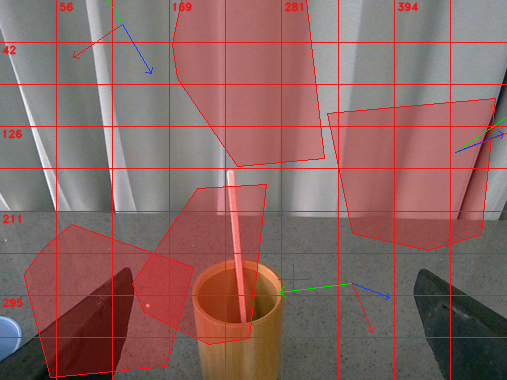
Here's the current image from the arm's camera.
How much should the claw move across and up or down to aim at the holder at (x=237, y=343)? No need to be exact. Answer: About 10 millimetres to the left and 174 millimetres down.
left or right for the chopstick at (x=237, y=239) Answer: Confirmed: left.
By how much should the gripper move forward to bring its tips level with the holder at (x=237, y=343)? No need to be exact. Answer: Still 110 millimetres.
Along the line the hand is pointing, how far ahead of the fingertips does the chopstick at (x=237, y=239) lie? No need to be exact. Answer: 192 millimetres forward.
